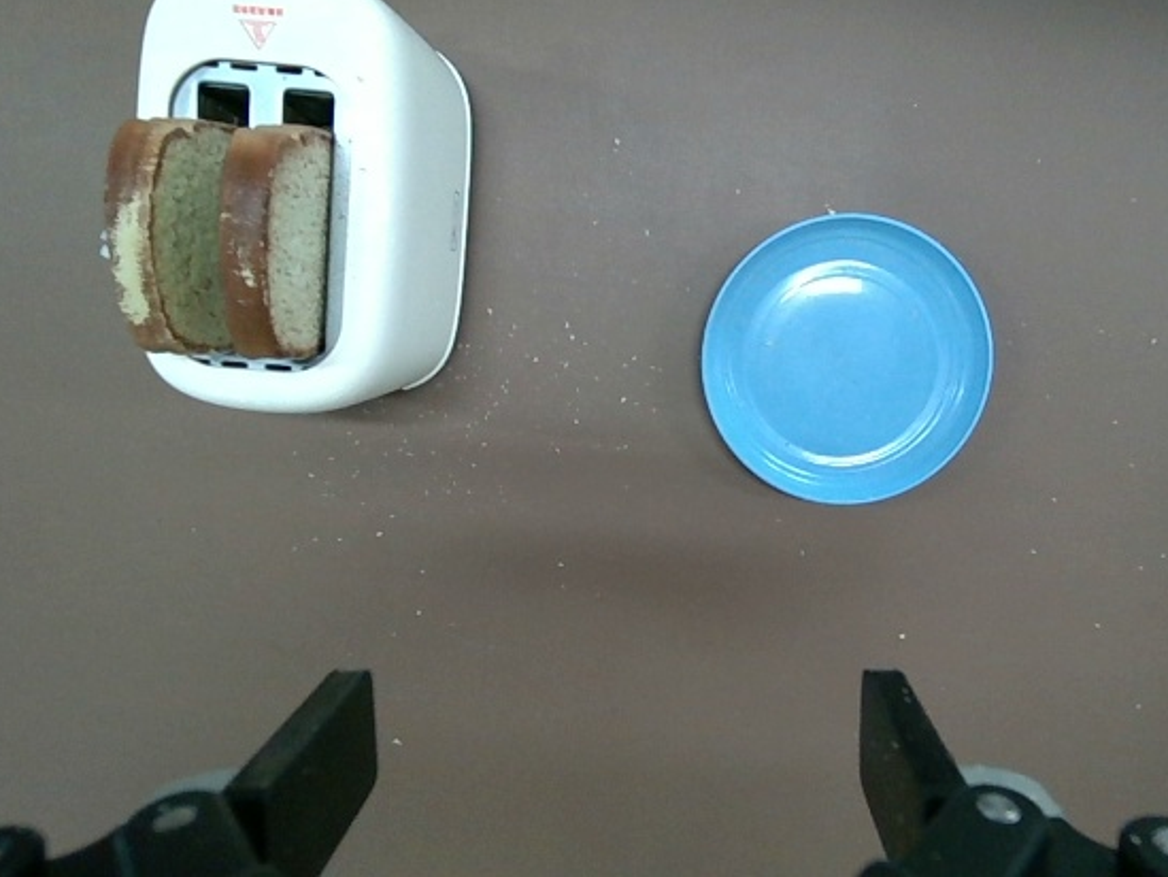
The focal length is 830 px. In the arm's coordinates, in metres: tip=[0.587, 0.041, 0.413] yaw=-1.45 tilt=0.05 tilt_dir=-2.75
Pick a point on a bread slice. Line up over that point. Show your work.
Bread slice: at (275, 175)
Where the gripper would land: (651, 385)
Offset right in the picture ≈ -0.148 m
Offset up in the picture ≈ 0.124 m
Picture right, in the arm's axes = (cos(yaw), sin(yaw)) = (cos(-1.45), sin(-1.45)) = (0.121, -0.993)
Picture up, in the arm's axes = (-sin(yaw), cos(yaw)) = (0.993, 0.121)
Move = offset right * picture right + offset up * picture up = -0.148 * (0.121, -0.993) + 0.124 * (0.993, 0.121) = (0.105, 0.162) m
Goal = tip + move = (0.587, 0.041) + (0.105, 0.162) = (0.692, 0.203) m
Length of the move = sqrt(0.105^2 + 0.162^2) = 0.193 m
Already lined up (within 0.02 m)? 0.193 >= 0.02, so no
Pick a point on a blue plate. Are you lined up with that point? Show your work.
Blue plate: at (847, 335)
Where the gripper would land: (651, 385)
Offset right in the picture ≈ 0.138 m
Offset up in the picture ≈ 0.033 m
Picture right, in the arm's axes = (cos(yaw), sin(yaw)) = (cos(-1.45), sin(-1.45)) = (0.121, -0.993)
Picture up, in the arm's axes = (-sin(yaw), cos(yaw)) = (0.993, 0.121)
Move = offset right * picture right + offset up * picture up = 0.138 * (0.121, -0.993) + 0.033 * (0.993, 0.121) = (0.049, -0.133) m
Goal = tip + move = (0.587, 0.041) + (0.049, -0.133) = (0.636, -0.092) m
Length of the move = sqrt(0.049^2 + (-0.133)^2) = 0.142 m
Lined up (within 0.02 m)? 0.142 >= 0.02, so no
